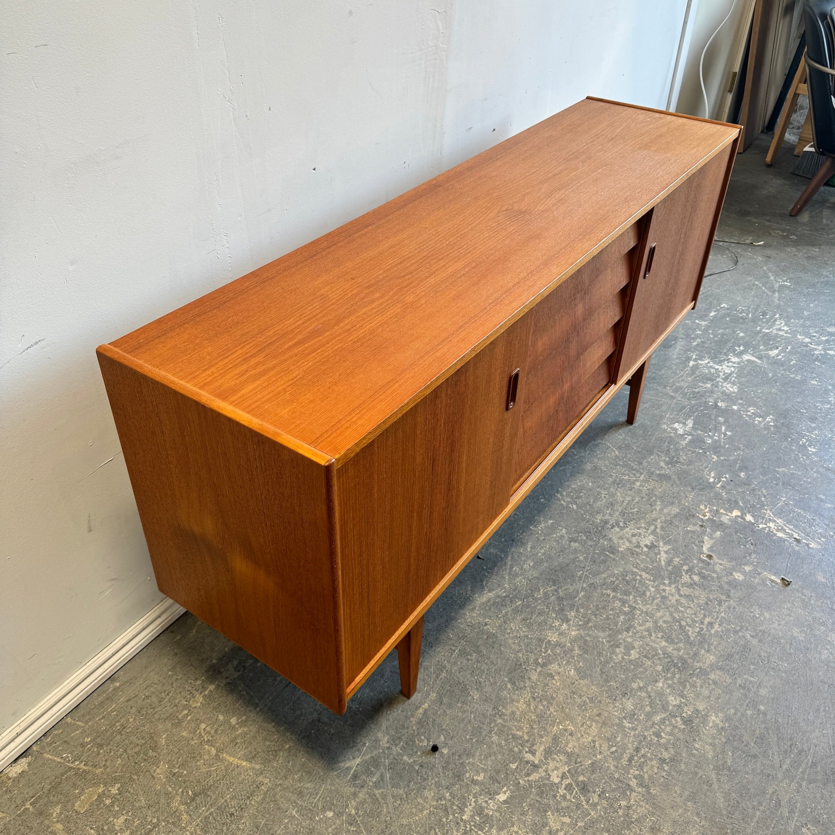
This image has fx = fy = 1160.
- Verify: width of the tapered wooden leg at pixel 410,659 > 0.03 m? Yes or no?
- Yes
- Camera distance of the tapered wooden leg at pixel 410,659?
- Around 2.42 m.
